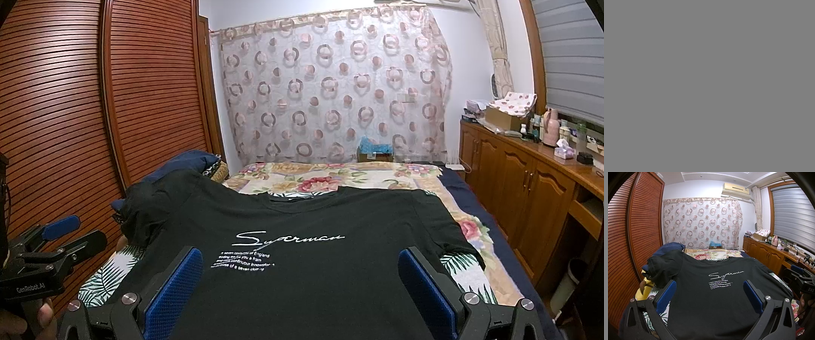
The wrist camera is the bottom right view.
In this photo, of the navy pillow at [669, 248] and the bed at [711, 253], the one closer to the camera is the navy pillow.
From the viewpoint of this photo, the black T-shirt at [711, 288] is 0.31m away.
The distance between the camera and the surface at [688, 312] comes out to 0.20m.
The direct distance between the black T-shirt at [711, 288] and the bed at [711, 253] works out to 1.20m.
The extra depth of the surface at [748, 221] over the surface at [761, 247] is 0.55m.
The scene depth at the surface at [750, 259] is 0.55m.
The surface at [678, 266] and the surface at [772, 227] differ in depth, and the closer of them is the surface at [678, 266].
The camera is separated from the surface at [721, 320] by 0.18m.
